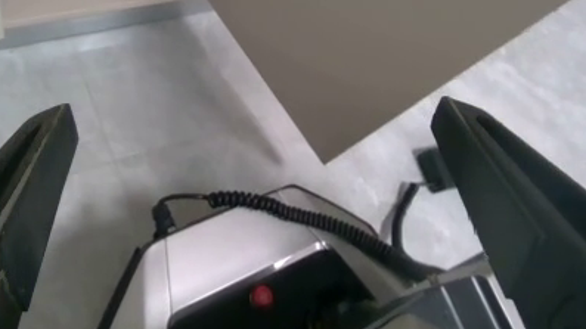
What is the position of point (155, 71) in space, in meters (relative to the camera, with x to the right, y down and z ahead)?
(-0.275, -0.186, 0.928)

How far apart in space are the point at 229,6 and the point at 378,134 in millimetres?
464

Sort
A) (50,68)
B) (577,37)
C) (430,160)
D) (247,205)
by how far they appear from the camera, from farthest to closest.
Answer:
(577,37) → (430,160) → (50,68) → (247,205)

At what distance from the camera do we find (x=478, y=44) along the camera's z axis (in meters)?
0.56

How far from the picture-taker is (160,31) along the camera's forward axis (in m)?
0.96

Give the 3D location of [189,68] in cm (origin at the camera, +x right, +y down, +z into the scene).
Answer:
(-21.4, -19.7, 96.4)

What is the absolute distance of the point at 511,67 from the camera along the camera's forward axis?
142.6 cm

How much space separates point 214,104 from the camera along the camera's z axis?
96.5 cm

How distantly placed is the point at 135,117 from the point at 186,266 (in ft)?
1.31

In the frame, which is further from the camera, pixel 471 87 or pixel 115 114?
pixel 471 87

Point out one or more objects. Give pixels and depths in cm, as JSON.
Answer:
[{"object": "floor", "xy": [253, 121], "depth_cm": 98.9}]

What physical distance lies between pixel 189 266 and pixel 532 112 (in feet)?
3.74

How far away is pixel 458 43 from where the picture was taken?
1.904ft

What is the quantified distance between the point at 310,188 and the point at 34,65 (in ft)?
1.91

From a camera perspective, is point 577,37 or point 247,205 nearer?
point 247,205

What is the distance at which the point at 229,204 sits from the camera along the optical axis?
2.101ft

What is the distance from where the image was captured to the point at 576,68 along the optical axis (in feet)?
5.13

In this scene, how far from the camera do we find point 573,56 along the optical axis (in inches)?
62.21
